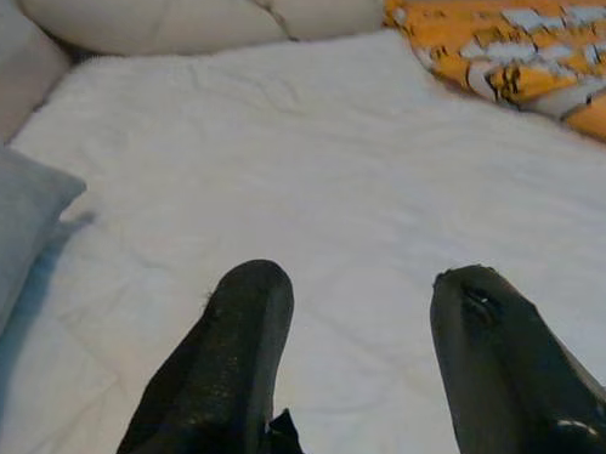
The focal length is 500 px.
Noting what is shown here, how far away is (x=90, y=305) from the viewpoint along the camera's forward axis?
40.2cm

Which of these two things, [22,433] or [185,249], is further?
[185,249]

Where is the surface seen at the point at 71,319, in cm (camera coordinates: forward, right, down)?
(38.8, -18.1, 7.3)

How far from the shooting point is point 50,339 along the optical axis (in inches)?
14.55

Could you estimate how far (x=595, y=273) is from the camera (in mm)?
421

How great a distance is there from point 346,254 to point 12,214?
0.273m

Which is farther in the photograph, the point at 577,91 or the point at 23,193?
the point at 577,91

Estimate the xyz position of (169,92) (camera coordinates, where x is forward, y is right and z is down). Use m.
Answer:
(0.864, -0.228, -0.228)

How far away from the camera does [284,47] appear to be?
1.084 metres

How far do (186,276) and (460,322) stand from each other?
37.4 cm

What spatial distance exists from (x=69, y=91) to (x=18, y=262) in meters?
0.616

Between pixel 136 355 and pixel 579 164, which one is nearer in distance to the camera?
pixel 136 355

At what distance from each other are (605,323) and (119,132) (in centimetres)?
64.1

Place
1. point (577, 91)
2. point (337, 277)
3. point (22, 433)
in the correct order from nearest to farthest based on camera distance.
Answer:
point (22, 433) < point (337, 277) < point (577, 91)

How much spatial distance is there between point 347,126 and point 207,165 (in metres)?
0.216

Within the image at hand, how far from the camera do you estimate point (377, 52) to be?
3.354ft

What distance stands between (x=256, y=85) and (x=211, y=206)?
1.357 ft

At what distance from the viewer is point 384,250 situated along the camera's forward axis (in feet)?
1.511

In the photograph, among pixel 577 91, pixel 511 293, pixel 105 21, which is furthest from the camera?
pixel 105 21

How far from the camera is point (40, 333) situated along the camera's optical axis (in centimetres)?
37.6

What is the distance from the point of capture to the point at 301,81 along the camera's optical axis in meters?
0.888

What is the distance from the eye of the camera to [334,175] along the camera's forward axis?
59.0cm

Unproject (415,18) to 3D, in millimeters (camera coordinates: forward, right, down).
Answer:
(1154, 261, -479)
